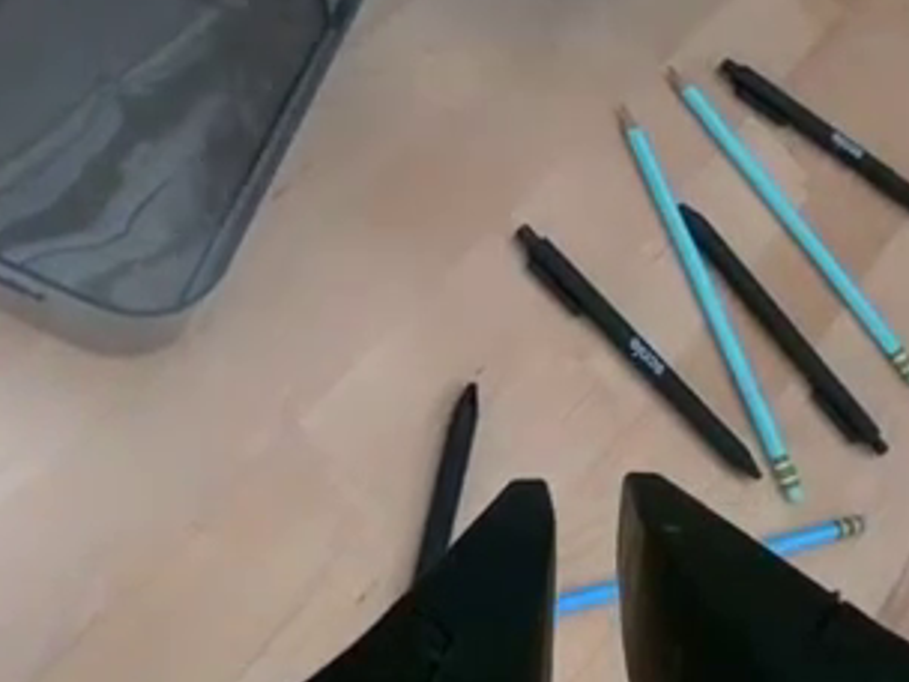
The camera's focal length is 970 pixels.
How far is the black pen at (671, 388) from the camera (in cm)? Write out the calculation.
Real size: about 14.5 cm
Endpoints: (517, 234), (760, 477)
Size in pixels = sqrt((760 - 517)^2 + (477 - 234)^2) = 344 px
Distance from the camera = focal length * real size / size in pixels = 970 * 14.5 / 344 = 40.9 cm
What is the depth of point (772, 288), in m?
0.443
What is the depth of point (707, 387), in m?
0.418
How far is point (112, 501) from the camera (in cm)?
32.2
